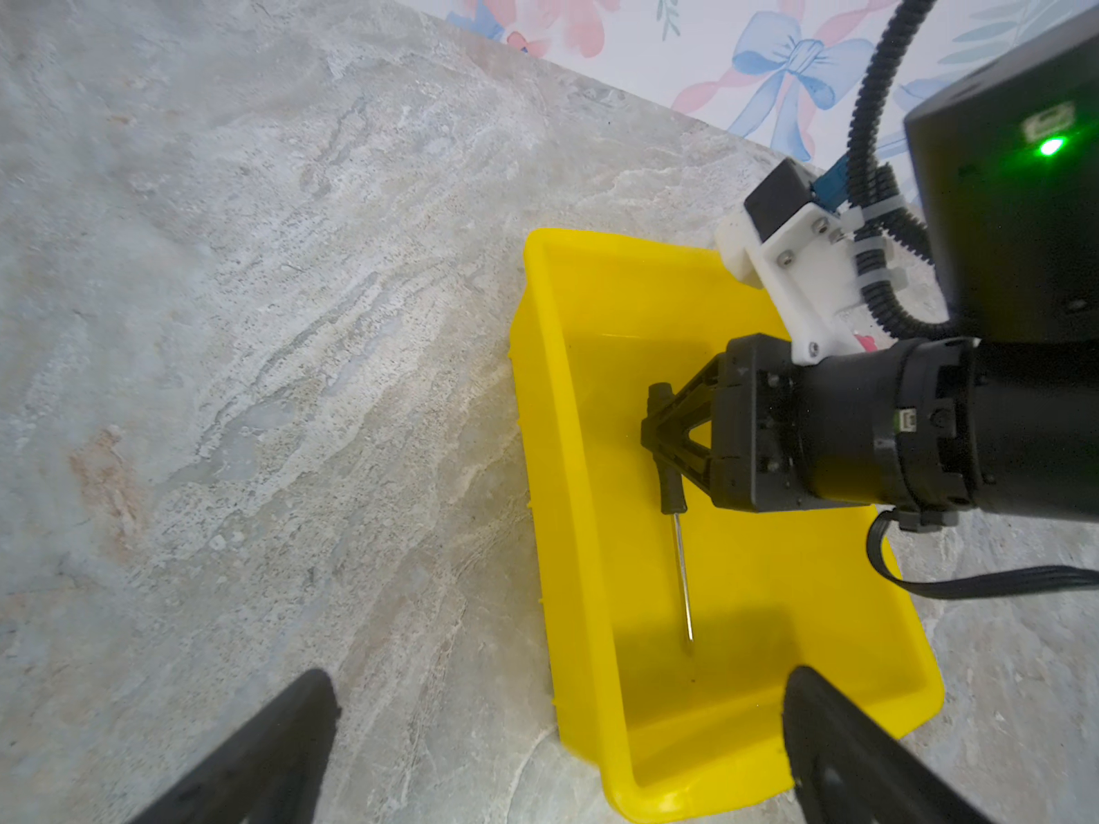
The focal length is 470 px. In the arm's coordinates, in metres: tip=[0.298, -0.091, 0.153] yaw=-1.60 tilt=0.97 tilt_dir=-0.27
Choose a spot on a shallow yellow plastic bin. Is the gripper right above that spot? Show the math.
Shallow yellow plastic bin: pixel (554, 432)
Going straight down, the gripper lands at: (452, 683)
Error right in the image: about 0.025 m
Error up in the image: about 0.092 m
Image right, in the arm's axes = (cos(yaw), sin(yaw)) = (cos(-1.60), sin(-1.60)) = (-0.029, -1.000)
Image up, in the arm's axes = (-sin(yaw), cos(yaw)) = (1.000, -0.029)
Move = error right * image right + error up * image up = 0.025 * (-0.029, -1.000) + 0.092 * (1.000, -0.029) = (0.091, -0.028) m
New position = tip + move = (0.298, -0.091) + (0.091, -0.028) = (0.389, -0.119) m
Distance to move = sqrt(0.091^2 + (-0.028)^2) = 0.095 m
Lined up (within 0.02 m)? 0.095 >= 0.02, so no
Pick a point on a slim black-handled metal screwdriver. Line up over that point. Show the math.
Slim black-handled metal screwdriver: pixel (678, 535)
Going straight down, the gripper lands at: (452, 683)
Error right in the image: about 0.126 m
Error up in the image: about 0.072 m
Image right, in the arm's axes = (cos(yaw), sin(yaw)) = (cos(-1.60), sin(-1.60)) = (-0.029, -1.000)
Image up, in the arm's axes = (-sin(yaw), cos(yaw)) = (1.000, -0.029)
Move = error right * image right + error up * image up = 0.126 * (-0.029, -1.000) + 0.072 * (1.000, -0.029) = (0.068, -0.128) m
New position = tip + move = (0.298, -0.091) + (0.068, -0.128) = (0.366, -0.219) m
Distance to move = sqrt(0.068^2 + (-0.128)^2) = 0.145 m
Lined up before the move (within 0.02 m)? 0.145 >= 0.02, so no
